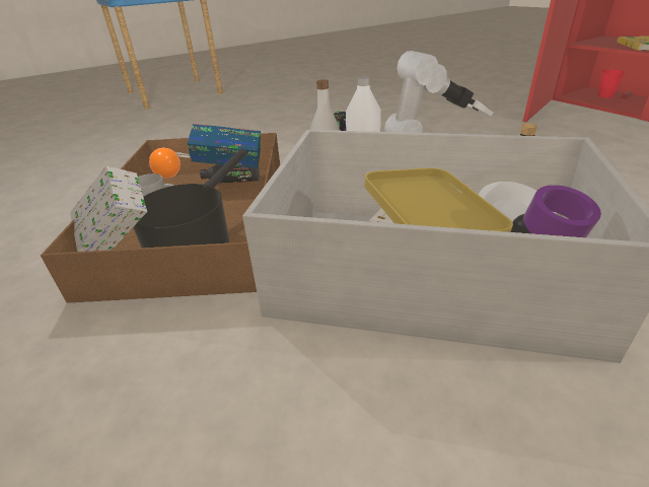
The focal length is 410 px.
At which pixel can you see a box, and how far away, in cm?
(107, 210), 77.9 cm

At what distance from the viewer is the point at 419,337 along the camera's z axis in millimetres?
702

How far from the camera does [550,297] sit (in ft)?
1.964

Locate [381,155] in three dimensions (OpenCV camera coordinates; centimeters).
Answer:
(13.3, -20.4, 94.1)

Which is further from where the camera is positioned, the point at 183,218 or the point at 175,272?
the point at 183,218

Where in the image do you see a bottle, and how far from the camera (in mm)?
(233, 176), 1205 mm

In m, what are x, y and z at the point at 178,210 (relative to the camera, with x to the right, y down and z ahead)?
(-0.363, -0.082, 1.010)

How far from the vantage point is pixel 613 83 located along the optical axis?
5.533 ft

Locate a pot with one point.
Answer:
(186, 210)

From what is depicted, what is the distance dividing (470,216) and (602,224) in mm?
230

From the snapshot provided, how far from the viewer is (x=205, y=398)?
623 millimetres

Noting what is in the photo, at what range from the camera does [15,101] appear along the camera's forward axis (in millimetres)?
2219

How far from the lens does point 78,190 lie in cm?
125.7

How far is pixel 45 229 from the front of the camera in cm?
106.7

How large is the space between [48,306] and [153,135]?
3.334ft

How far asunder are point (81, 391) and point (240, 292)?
1.018 ft

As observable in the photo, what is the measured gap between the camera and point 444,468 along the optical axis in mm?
521

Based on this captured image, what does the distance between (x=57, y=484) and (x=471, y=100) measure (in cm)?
136.4

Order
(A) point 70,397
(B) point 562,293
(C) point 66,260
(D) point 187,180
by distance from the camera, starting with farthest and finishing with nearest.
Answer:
(D) point 187,180 > (C) point 66,260 > (A) point 70,397 > (B) point 562,293

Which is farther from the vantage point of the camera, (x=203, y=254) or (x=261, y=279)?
(x=203, y=254)
